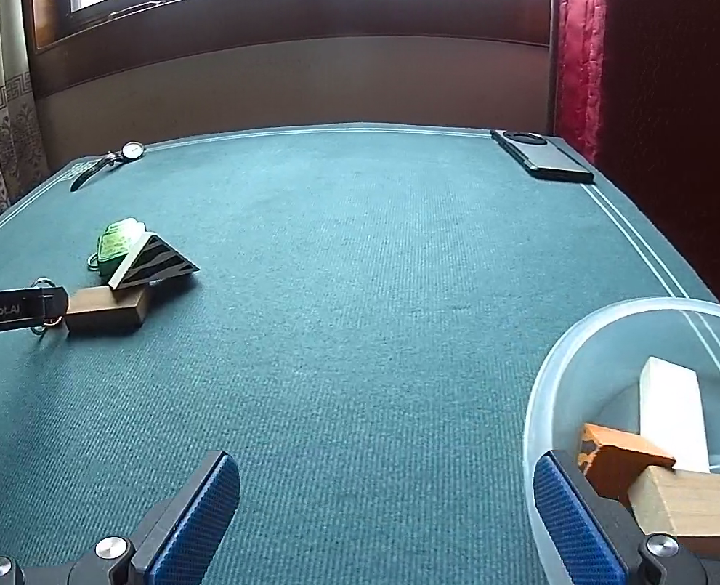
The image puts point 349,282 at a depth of 27.6 cm.
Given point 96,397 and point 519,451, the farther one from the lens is point 96,397.
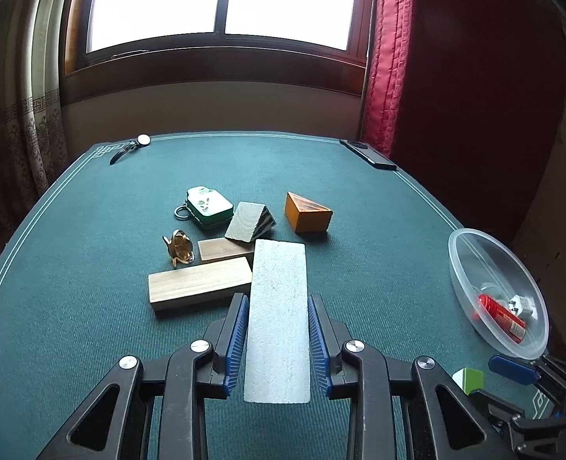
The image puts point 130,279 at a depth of 19.1 cm.
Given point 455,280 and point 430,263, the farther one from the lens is point 430,263.
